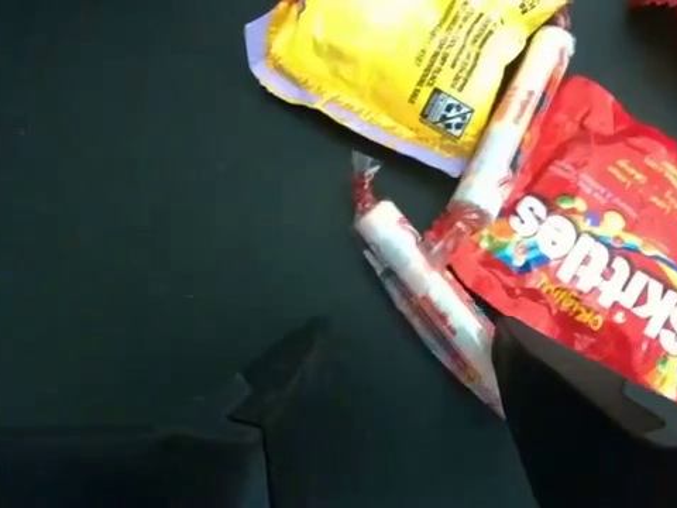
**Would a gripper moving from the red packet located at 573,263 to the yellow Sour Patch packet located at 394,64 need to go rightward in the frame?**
no

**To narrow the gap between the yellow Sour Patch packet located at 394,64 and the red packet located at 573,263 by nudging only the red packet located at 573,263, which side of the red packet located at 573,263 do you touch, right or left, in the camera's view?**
right

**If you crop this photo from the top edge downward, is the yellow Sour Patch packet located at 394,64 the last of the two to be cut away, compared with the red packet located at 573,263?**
no

